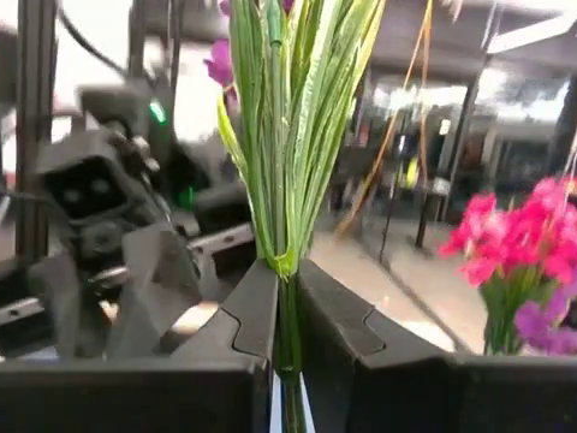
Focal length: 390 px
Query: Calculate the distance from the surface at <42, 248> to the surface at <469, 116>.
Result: 482.3 cm
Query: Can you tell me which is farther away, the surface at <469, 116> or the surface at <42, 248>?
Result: the surface at <469, 116>
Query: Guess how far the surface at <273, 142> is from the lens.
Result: 10.6 cm
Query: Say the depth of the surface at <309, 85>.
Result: 10.8 cm
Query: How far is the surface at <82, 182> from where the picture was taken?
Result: 20.0 cm
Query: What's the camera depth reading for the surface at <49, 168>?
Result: 19.4 cm
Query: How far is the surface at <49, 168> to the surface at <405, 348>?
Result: 20.1 cm
